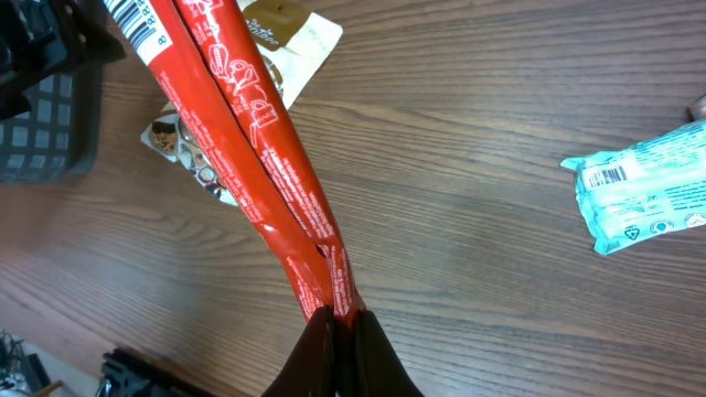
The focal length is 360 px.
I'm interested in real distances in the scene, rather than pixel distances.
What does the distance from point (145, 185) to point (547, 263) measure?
479 millimetres

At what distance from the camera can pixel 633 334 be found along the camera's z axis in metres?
0.281

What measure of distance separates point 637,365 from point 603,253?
9.3cm

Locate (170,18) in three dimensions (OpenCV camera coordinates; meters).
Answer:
(-0.037, -0.036, 0.072)

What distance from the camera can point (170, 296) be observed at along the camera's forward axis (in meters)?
0.460

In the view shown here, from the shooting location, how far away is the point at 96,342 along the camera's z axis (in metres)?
0.513

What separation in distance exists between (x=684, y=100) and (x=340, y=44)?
29.4cm

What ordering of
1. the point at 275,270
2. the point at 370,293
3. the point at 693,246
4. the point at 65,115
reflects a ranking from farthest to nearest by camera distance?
the point at 65,115 > the point at 275,270 > the point at 370,293 > the point at 693,246

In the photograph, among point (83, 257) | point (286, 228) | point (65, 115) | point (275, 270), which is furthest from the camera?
point (83, 257)

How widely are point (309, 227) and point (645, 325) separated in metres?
0.321

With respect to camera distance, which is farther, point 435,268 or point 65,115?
point 65,115

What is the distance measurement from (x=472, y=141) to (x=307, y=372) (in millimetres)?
298

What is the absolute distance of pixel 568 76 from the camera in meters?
0.295

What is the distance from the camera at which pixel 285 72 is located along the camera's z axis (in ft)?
1.219

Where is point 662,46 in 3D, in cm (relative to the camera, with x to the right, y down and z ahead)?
(24.0, -11.5, 27.2)

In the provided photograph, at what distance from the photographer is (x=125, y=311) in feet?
1.611

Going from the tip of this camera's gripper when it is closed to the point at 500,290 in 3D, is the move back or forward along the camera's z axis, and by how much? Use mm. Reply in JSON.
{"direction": "forward", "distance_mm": 222}

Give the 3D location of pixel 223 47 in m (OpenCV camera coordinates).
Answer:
(-0.026, -0.031, 0.074)

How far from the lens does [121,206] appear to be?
1.613 feet

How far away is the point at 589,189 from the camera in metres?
0.277

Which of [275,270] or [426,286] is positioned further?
[275,270]

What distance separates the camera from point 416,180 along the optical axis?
0.343 m

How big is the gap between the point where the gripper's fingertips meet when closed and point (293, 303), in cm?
31.6

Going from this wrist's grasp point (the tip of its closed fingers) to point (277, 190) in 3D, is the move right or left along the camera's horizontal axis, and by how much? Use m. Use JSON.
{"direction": "left", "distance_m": 0.017}

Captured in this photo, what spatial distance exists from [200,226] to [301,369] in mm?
418

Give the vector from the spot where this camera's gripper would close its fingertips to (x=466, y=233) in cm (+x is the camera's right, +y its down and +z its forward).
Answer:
(10.6, -0.2, 23.2)

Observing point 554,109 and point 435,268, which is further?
point 435,268
